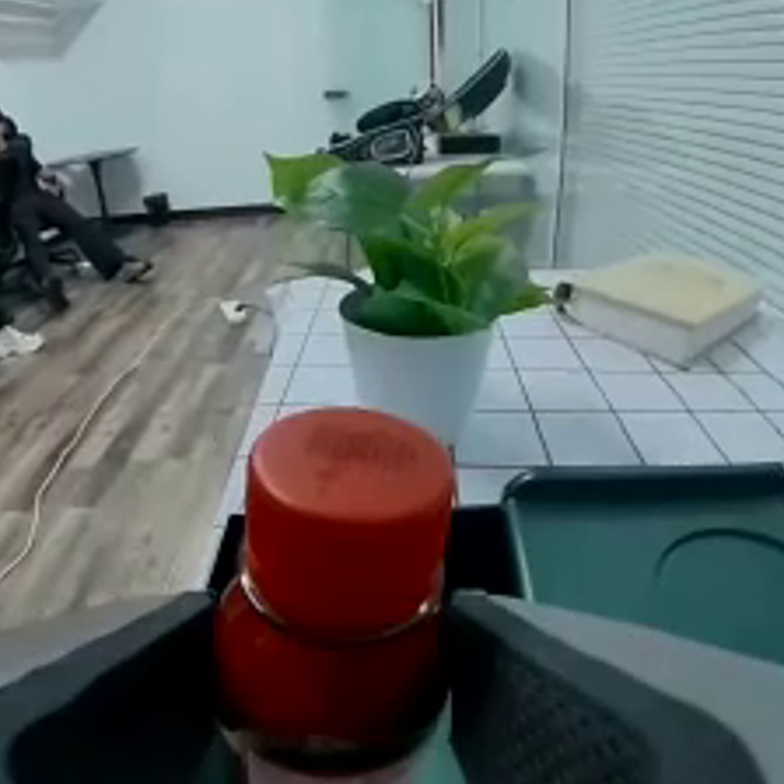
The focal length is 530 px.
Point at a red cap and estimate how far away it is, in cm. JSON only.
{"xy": [351, 495], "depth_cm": 8.0}
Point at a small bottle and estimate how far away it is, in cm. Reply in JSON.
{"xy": [330, 621], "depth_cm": 8.3}
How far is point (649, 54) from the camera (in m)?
0.848
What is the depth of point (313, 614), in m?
0.083
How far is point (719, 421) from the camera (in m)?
0.371
